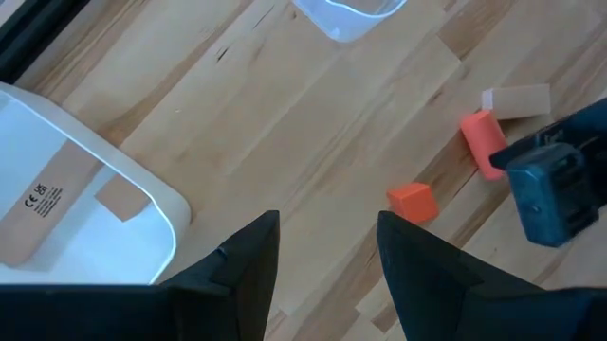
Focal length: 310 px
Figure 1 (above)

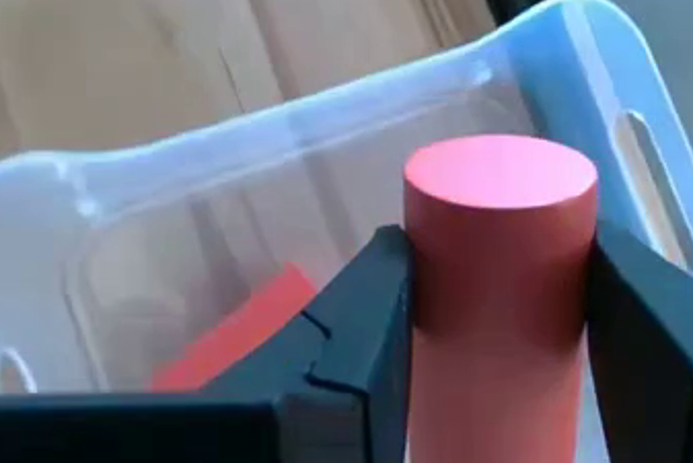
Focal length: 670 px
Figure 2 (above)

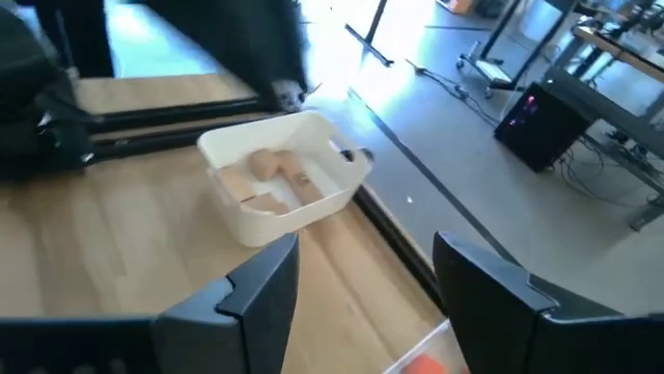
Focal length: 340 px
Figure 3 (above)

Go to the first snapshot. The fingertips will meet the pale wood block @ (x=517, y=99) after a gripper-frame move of 19 cm right, 2 cm up and 20 cm forward.
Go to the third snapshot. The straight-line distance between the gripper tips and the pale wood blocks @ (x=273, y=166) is 42 cm.
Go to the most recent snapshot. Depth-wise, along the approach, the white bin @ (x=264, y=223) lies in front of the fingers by 26 cm.
